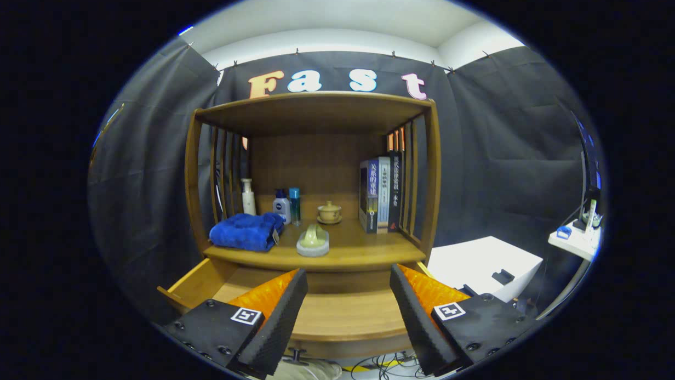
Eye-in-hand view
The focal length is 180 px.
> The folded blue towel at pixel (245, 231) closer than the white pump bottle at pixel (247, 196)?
Yes.
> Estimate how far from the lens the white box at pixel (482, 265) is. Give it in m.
It's roughly 0.421 m from the lens.
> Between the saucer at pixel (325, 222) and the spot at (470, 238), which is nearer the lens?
It's the saucer at pixel (325, 222).
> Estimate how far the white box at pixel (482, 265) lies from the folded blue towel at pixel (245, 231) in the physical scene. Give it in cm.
It comes to 75.3 cm.
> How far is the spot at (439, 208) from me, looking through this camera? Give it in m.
Close to 0.985 m.
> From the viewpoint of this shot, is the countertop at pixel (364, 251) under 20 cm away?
No.
